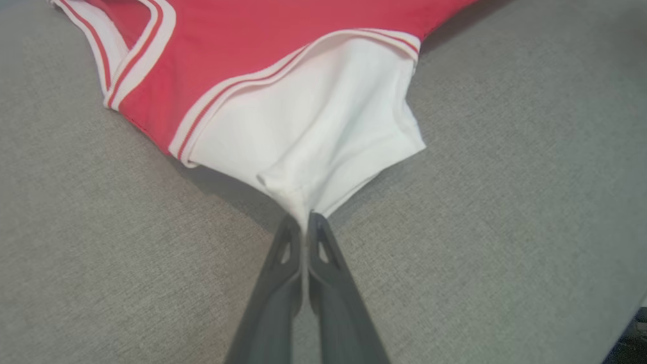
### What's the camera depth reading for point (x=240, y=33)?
Its depth is about 0.211 m.

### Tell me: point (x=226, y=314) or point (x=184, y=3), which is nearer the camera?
Point (x=226, y=314) is nearer.

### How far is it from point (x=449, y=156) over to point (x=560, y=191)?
Close to 0.083 m.

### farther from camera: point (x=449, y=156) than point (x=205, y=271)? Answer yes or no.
Yes

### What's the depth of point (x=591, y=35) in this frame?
0.291 m.

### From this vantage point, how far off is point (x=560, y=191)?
Looks like 0.215 m.

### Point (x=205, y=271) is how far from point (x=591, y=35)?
~0.379 m

